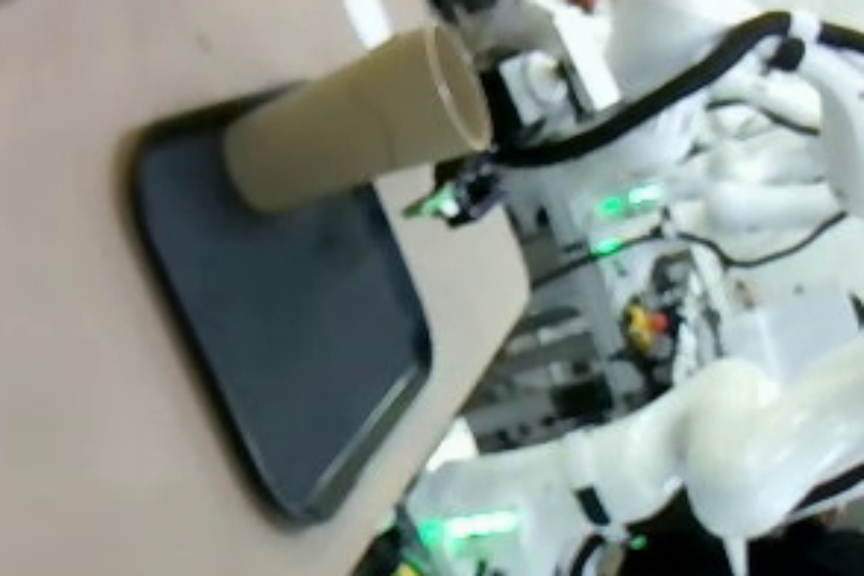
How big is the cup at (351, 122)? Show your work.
Real size ≈ 17.0 cm
Endpoints: (229, 163), (477, 80)
Apparent size = √((477 - 229)² + (163 - 80)²) = 262 px
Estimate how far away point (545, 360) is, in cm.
321.6
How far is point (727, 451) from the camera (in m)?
1.045
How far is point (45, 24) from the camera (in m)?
0.535
